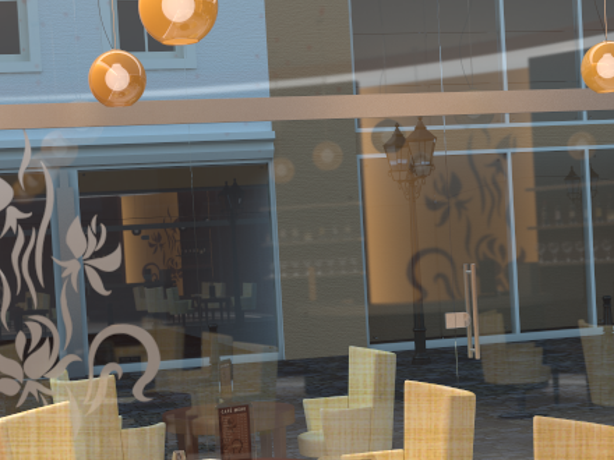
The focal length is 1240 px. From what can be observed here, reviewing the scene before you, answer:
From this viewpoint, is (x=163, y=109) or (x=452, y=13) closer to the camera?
(x=163, y=109)

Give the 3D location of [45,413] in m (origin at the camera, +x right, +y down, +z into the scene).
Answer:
(-1.29, 0.90, 5.99)

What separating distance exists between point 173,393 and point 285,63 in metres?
2.12

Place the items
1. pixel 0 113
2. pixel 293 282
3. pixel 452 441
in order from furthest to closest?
pixel 293 282
pixel 0 113
pixel 452 441

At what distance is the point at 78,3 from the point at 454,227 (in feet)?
8.84

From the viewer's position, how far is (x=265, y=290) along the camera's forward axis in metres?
7.55

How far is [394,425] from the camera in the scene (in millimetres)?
7746

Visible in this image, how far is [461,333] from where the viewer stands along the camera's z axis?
789cm

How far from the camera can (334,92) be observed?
25.3 feet

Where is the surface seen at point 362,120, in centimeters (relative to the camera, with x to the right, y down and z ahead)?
(34, -68, 775)

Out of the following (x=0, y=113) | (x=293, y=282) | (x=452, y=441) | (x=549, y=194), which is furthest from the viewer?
(x=549, y=194)

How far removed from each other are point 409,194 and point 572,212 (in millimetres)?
1130

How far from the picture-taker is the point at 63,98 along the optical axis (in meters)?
7.25

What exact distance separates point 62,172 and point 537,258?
10.1 feet

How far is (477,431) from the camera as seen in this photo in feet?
25.9

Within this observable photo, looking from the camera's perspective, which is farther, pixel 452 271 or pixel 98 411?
pixel 452 271

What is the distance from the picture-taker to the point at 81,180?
7.26 metres

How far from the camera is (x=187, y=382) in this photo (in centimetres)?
739

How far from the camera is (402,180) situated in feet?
25.6

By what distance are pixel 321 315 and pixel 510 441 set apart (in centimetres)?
151

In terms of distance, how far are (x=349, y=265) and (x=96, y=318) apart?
1597mm

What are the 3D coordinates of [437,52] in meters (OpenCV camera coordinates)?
(0.82, -1.11, 7.90)
